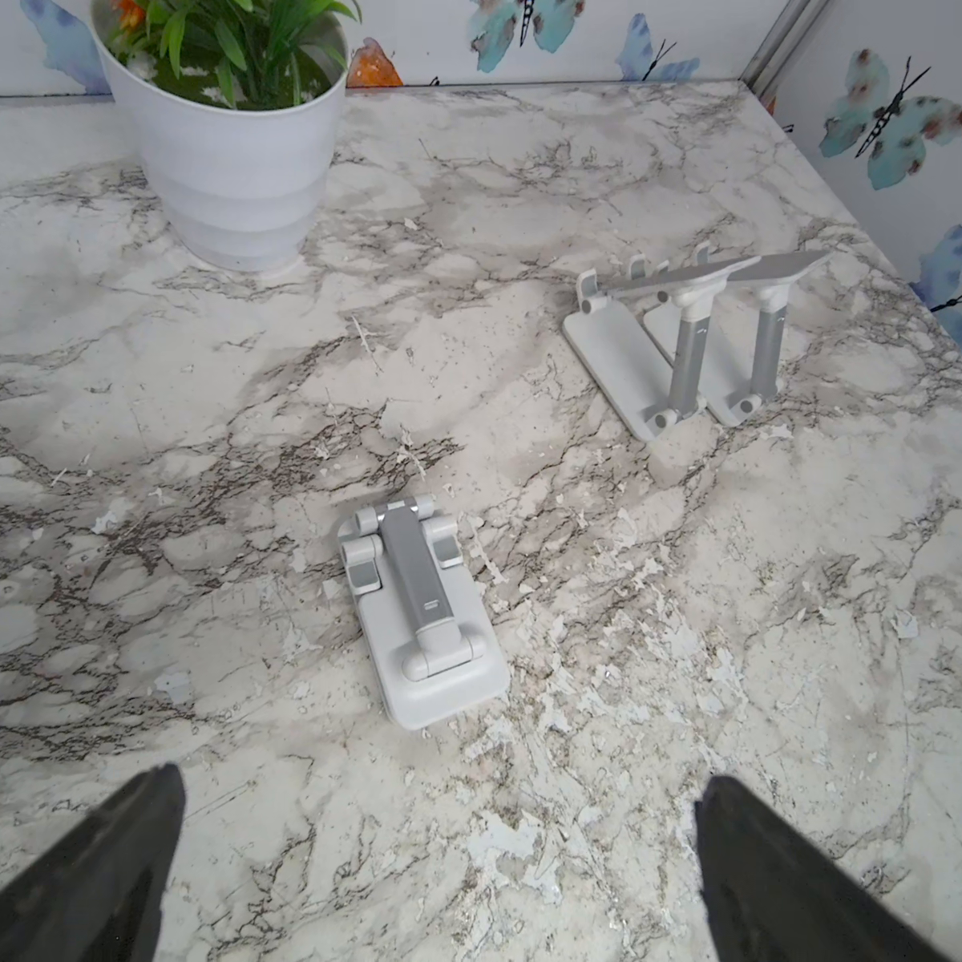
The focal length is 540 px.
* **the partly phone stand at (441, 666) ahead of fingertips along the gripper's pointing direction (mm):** 138
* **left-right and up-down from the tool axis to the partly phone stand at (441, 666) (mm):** right by 6; down by 104
